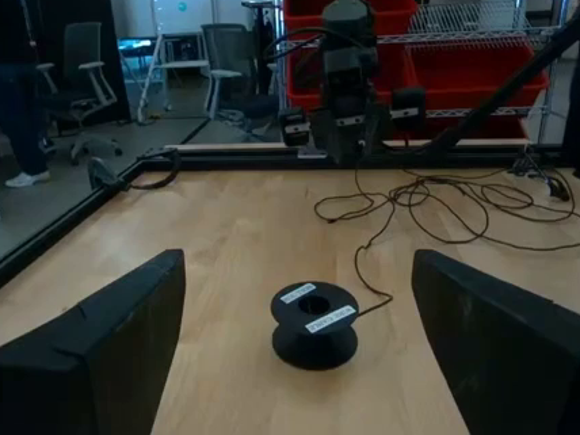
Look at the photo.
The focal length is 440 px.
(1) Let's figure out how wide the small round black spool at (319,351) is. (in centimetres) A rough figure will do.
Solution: 5
